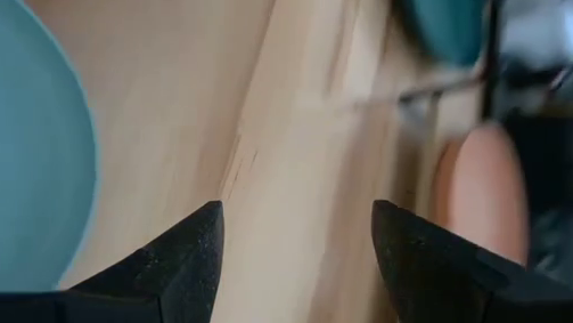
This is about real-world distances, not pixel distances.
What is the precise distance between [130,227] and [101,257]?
0.79 inches

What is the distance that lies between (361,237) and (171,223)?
187 millimetres

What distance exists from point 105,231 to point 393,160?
284mm

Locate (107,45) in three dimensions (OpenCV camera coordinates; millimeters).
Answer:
(-97, -63, 193)

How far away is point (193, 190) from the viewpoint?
22.5 centimetres

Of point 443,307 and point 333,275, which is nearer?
point 443,307

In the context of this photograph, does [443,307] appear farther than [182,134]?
No

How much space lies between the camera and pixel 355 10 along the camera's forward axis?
1.151 feet

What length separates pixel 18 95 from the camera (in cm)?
16.1

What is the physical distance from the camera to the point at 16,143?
16.1 centimetres

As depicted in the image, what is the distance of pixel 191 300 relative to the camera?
0.075 m

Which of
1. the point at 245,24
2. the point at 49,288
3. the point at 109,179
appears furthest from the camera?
the point at 245,24

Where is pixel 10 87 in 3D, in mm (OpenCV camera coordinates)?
(-125, -34, 159)

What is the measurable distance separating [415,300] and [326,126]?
23.6cm

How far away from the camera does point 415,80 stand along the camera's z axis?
42.2 cm

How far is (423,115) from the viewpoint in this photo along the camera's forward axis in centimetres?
43.0

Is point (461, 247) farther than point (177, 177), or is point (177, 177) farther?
point (177, 177)

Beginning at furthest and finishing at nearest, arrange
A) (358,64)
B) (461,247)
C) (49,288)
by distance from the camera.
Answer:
(358,64) → (49,288) → (461,247)

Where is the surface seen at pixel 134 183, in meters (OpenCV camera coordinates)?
(-0.084, 0.012, 0.200)

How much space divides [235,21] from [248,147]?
0.290ft

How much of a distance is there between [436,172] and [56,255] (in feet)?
0.978

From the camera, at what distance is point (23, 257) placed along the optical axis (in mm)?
159

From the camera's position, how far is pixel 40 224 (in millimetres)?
165
